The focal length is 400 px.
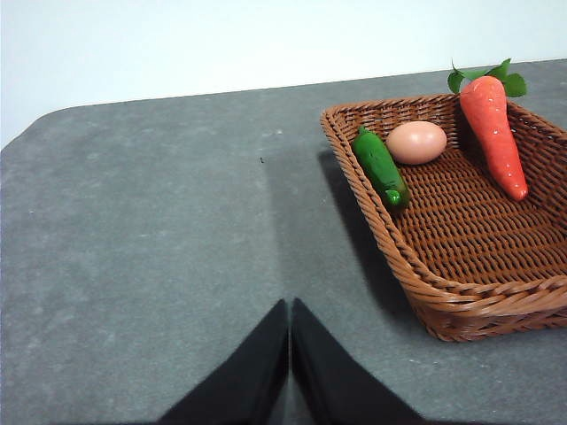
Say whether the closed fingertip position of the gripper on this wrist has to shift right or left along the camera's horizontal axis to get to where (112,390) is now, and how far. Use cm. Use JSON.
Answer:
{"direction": "left", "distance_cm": 10.5}

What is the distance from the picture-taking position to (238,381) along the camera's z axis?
0.255ft

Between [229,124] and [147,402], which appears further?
[229,124]

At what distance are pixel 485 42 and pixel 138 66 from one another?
60.9cm

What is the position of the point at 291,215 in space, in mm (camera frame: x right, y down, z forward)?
(1, 2, 378)

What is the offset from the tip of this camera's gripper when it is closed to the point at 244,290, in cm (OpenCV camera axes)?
(-3.5, 2.8, 17.5)

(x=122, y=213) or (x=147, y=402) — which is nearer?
(x=147, y=402)

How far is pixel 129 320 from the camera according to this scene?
0.921ft

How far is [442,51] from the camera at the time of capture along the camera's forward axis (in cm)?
72.9

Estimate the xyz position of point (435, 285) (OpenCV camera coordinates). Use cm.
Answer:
(7.3, 3.7, 20.3)

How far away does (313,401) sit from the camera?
3.22 inches

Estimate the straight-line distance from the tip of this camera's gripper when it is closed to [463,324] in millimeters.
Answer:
142

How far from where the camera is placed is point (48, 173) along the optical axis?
48.5 cm

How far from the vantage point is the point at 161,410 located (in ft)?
0.738

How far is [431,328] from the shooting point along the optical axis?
0.247 metres

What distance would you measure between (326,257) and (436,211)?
0.108m

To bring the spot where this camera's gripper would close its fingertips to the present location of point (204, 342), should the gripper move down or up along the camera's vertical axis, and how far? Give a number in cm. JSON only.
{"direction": "down", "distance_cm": 5.4}

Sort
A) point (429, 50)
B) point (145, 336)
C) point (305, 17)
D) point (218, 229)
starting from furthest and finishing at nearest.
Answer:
point (429, 50) > point (305, 17) > point (218, 229) > point (145, 336)

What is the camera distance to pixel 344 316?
0.893 ft

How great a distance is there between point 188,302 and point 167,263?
5.2cm

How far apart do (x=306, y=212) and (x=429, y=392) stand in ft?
0.641

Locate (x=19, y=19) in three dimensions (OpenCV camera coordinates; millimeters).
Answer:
(-411, -294, 606)

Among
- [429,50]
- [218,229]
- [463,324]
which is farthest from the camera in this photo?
[429,50]

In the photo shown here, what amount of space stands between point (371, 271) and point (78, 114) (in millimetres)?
581

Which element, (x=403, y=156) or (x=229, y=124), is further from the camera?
(x=229, y=124)

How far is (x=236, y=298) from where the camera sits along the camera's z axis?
292mm

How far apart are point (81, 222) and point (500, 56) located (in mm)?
751
